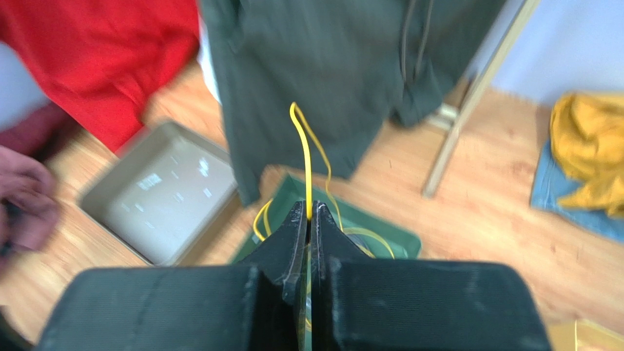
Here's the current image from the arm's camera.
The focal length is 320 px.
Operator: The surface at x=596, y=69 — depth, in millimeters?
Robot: 465 millimeters.
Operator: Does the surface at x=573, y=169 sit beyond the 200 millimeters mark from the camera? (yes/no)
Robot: Yes.
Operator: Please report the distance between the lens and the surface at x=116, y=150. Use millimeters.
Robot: 528 millimeters.
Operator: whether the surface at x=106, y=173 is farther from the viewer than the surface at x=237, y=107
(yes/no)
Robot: Yes.
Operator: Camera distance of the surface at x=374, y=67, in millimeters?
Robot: 396 millimeters.
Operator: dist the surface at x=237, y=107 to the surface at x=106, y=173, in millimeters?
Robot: 268 millimeters.
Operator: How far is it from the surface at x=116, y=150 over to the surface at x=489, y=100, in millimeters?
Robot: 655 millimeters.
